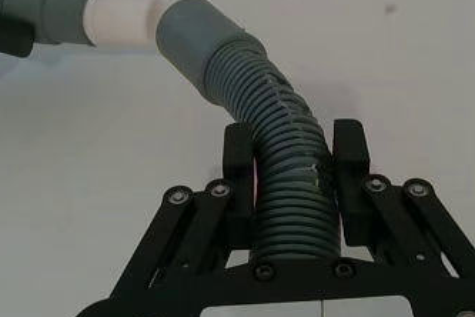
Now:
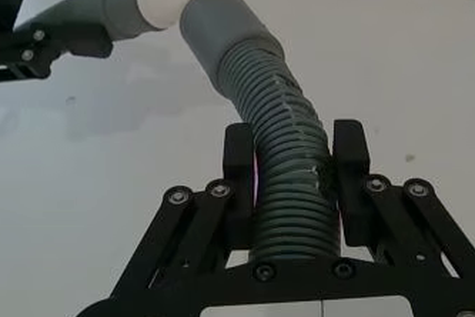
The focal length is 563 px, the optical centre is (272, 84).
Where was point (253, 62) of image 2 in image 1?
moved
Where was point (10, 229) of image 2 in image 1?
out of view
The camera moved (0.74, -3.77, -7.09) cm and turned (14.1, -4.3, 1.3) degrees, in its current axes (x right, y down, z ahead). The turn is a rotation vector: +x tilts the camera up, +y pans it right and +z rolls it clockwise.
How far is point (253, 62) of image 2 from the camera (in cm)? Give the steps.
Same point in image 1: it moved, so can't triangulate
Depth by eye ≈ 17.8 cm
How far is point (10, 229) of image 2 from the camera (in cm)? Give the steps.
Same point in image 1: out of view, so can't triangulate
Depth by eye ≈ 34.0 cm
